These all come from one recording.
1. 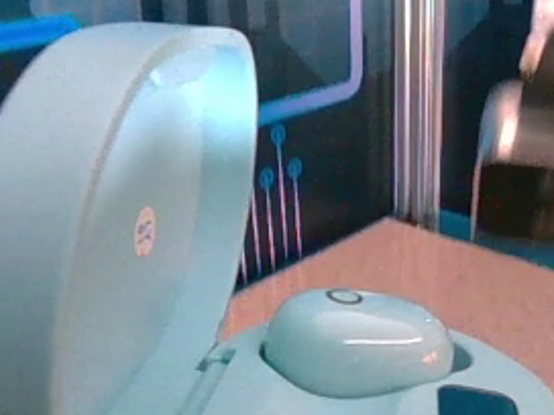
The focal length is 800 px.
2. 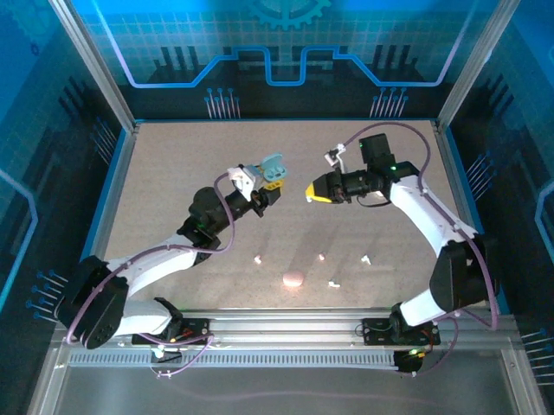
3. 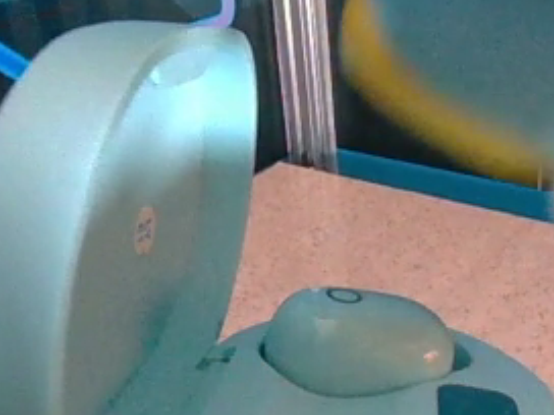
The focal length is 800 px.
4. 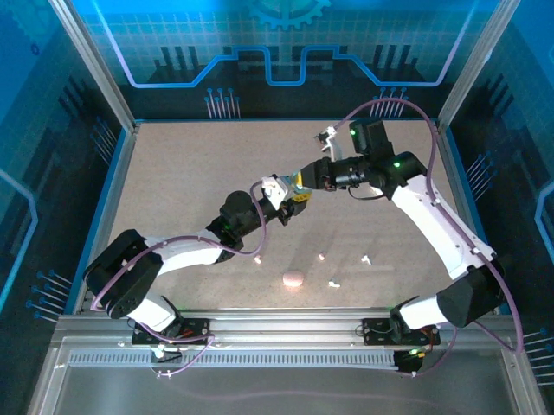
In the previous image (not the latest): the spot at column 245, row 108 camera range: 9.1 centimetres.
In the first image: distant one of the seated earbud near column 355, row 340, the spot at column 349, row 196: The spot at column 349, row 196.
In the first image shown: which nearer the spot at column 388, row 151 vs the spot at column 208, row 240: The spot at column 208, row 240.
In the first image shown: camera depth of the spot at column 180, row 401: 7.9 centimetres.
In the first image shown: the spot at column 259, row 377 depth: 8.0 centimetres.
